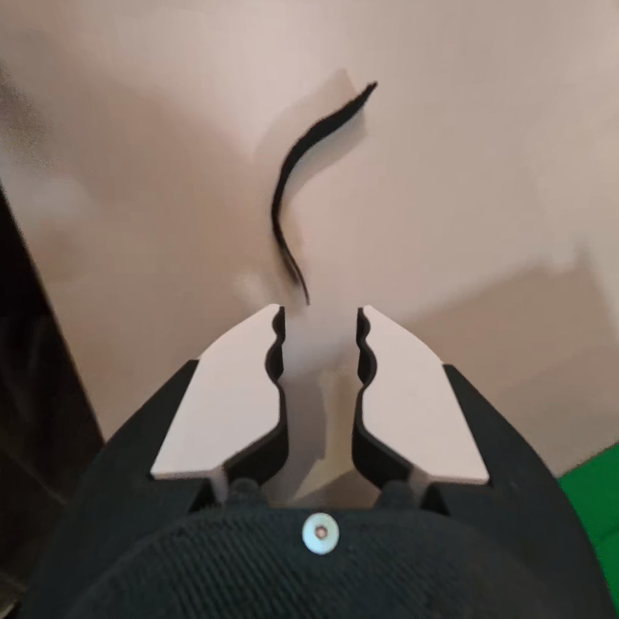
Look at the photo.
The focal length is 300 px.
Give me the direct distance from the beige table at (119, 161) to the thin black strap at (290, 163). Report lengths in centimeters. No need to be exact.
10

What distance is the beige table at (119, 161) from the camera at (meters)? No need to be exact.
0.18

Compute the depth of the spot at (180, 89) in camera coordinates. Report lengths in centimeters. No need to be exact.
19

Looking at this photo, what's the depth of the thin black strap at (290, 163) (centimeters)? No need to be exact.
19

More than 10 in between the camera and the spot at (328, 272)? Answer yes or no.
No.

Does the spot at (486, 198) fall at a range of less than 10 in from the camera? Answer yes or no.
Yes.

